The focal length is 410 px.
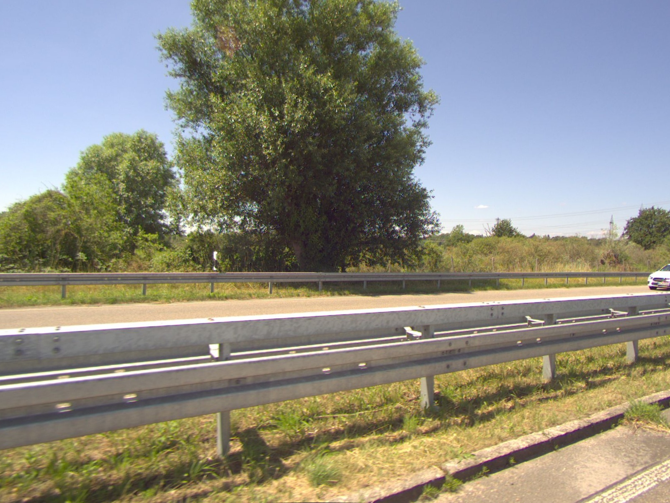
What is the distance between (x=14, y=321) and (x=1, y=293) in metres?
4.16

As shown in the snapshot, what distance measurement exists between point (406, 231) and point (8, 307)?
16694 mm

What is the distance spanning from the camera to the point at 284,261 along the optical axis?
2018cm

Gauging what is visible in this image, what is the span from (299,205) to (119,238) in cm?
747

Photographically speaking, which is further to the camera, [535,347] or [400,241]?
[400,241]

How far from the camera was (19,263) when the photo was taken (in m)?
13.4

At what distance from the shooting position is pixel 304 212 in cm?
1789

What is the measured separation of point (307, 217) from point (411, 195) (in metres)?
4.76

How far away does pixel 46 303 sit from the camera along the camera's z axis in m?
10.1

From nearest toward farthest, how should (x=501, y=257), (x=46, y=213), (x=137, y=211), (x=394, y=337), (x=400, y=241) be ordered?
(x=394, y=337), (x=46, y=213), (x=400, y=241), (x=137, y=211), (x=501, y=257)

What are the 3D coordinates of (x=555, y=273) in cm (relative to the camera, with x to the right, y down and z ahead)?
(1368, 132, 2613)

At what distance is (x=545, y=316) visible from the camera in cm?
498

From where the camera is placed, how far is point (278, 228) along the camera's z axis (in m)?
18.7

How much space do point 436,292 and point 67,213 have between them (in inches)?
533

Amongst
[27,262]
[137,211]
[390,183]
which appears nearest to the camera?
[27,262]

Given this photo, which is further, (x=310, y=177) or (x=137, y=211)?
(x=137, y=211)

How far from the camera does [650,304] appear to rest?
7117 mm

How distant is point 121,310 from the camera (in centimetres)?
950

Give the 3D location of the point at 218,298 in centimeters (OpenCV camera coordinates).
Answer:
(-342, 132, 1202)

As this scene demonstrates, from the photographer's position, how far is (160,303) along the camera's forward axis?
35.1 ft

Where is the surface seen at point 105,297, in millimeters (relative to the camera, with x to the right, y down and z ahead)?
(-6159, 1191, 10841)

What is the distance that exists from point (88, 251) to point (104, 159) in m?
17.2

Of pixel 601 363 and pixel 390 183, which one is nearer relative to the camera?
pixel 601 363
